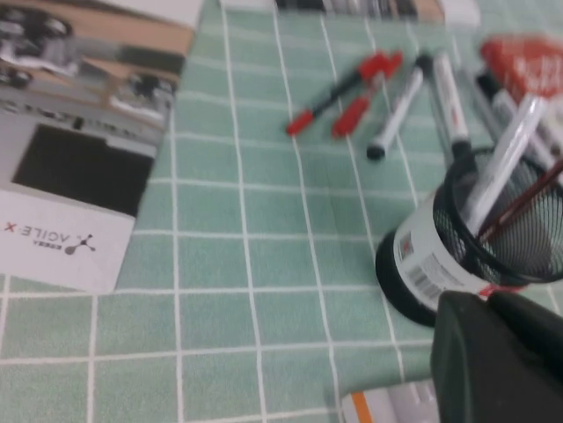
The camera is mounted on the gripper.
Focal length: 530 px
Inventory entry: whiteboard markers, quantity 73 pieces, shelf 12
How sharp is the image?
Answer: Somewhat blurry, especially toward the top
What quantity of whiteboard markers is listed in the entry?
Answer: 73 pieces
In this image, which is closer: the spot at (x=515, y=52) or the spot at (x=185, y=32)?
Answer: the spot at (x=185, y=32)
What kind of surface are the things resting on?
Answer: A green surface with a pale grid
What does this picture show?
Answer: A black mesh cup holding a few pens or markers, with more red, black and white items lying around it and a printed sheet off to the left.
Figure out whether the holder @ (x=478, y=245) or the spot at (x=171, y=186) is nearer the camera.
Answer: the holder @ (x=478, y=245)
